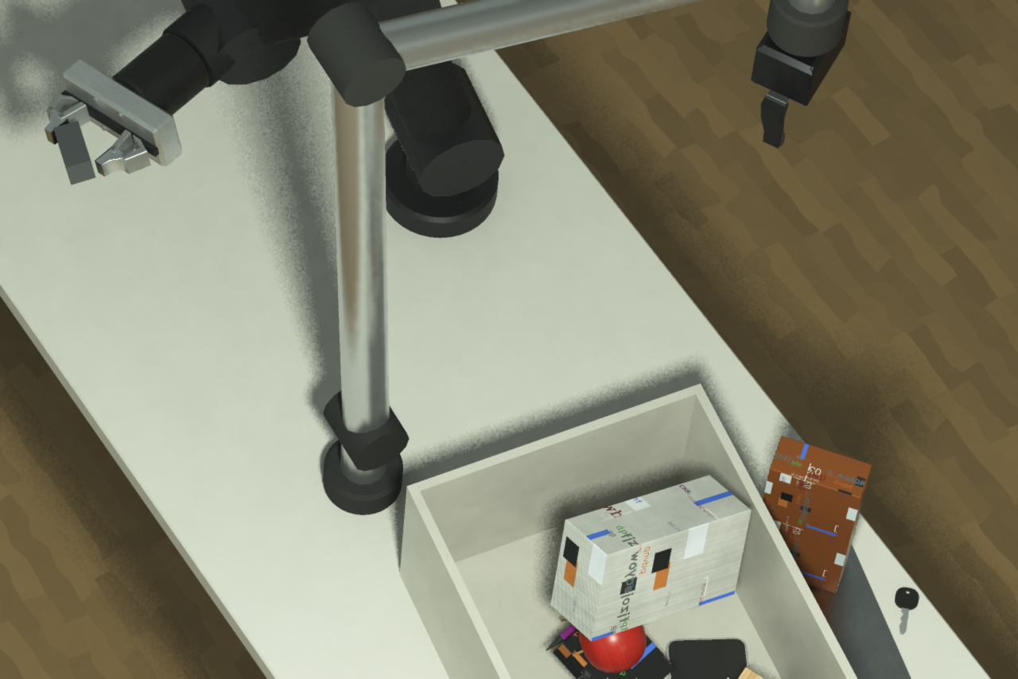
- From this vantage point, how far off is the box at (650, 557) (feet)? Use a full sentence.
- The camera sees the box at (650, 557) at a depth of 12.5 ft.
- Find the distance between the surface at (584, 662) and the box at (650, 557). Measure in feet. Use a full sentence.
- The distance from the surface at (584, 662) to the box at (650, 557) is 0.5 ft.
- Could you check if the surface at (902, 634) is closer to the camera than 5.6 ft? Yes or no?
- no
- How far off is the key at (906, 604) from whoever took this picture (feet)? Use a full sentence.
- The range from the camera to the key at (906, 604) is 13.4 ft.
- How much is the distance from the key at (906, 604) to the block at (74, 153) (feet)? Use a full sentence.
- The distance from the key at (906, 604) to the block at (74, 153) is 3.0 ft.
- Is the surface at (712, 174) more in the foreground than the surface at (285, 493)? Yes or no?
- no
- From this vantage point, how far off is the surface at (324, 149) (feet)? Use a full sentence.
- Judging by eye, the surface at (324, 149) is 14.2 ft from the camera.
